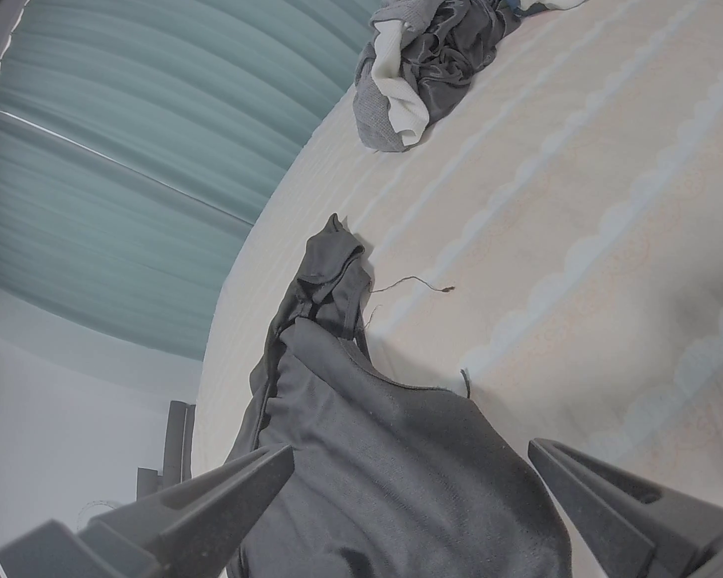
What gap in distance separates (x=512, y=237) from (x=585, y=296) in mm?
62

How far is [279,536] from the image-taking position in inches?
8.16

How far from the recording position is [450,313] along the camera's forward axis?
0.163 metres

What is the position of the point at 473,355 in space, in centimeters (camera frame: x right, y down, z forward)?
(6.5, 3.8, 13.8)

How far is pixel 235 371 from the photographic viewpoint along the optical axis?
0.568 metres

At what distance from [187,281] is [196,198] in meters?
0.697

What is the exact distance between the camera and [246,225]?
1.692 metres

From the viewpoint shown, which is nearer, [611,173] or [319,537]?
[611,173]

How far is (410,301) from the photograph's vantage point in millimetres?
197

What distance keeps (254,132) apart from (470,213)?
5.218 feet

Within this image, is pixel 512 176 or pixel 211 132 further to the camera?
pixel 211 132

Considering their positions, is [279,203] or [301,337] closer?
[301,337]

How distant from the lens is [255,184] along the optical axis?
1543 mm

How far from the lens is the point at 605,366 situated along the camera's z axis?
0.261ft

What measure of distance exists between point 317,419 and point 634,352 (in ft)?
0.798

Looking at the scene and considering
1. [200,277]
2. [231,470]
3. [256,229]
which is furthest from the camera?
[200,277]

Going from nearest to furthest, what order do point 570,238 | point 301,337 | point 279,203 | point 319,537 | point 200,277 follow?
1. point 570,238
2. point 319,537
3. point 301,337
4. point 279,203
5. point 200,277

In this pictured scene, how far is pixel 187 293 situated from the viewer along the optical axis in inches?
76.05

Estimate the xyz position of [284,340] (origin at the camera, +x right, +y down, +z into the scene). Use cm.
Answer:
(-9.9, 6.4, 32.2)

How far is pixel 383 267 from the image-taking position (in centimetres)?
24.3

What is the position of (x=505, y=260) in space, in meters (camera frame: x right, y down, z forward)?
(0.088, -0.019, 0.144)

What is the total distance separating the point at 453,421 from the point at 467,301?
77 millimetres

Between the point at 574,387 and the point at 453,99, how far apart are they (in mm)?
318
